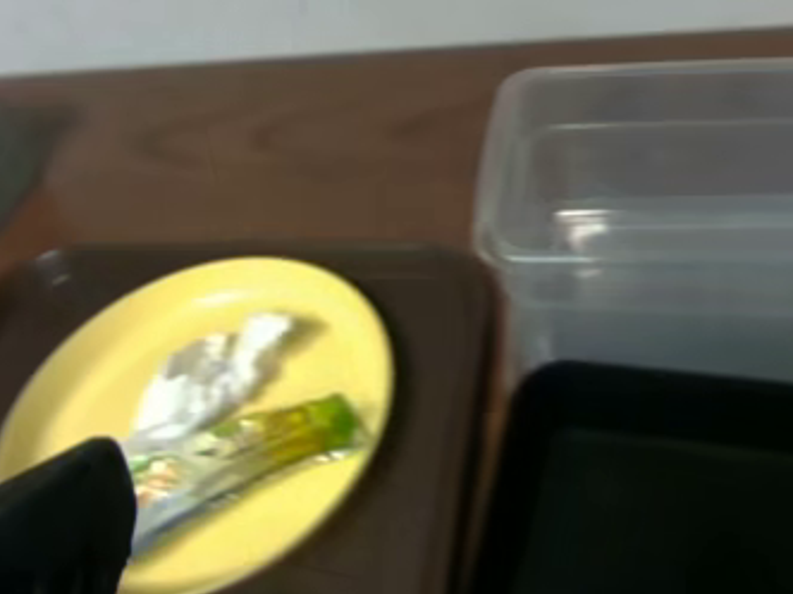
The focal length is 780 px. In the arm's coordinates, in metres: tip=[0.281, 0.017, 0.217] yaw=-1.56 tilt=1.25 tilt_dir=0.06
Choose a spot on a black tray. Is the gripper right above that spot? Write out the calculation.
Black tray: at (705, 516)
Going straight down, the gripper lands: below the picture
Error right in the picture ≈ 0.049 m
Error up in the picture ≈ 0.106 m
Picture right, in the arm's axes = (cos(yaw), sin(yaw)) = (cos(-1.56), sin(-1.56)) = (0.011, -1.000)
Picture up, in the arm's axes = (-sin(yaw), cos(yaw)) = (1.000, 0.011)
Move = error right × picture right + error up × picture up = 0.049 × (0.011, -1.000) + 0.106 × (1.000, 0.011) = (0.107, -0.048) m
New position = tip + move = (0.281, 0.017) + (0.107, -0.048) = (0.388, -0.031) m
Distance to move = √(0.107² + (-0.048)²) = 0.117 m
Lined up (within 0.02 m)? 0.117 ≥ 0.02, so no
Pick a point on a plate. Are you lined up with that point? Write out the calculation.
Plate: at (345, 339)
Going straight down, the gripper lands: below the picture
Error right in the picture ≈ -0.116 m
Error up in the picture ≈ 0.206 m
Picture right, in the arm's axes = (cos(yaw), sin(yaw)) = (cos(-1.56), sin(-1.56)) = (0.011, -1.000)
Picture up, in the arm's axes = (-sin(yaw), cos(yaw)) = (1.000, 0.011)
Move = error right × picture right + error up × picture up = -0.116 × (0.011, -1.000) + 0.206 × (1.000, 0.011) = (0.205, 0.118) m
New position = tip + move = (0.281, 0.017) + (0.205, 0.118) = (0.486, 0.135) m
Distance to move = √(0.205² + 0.118²) = 0.237 m
Lined up (within 0.02 m)? 0.237 ≥ 0.02, so no
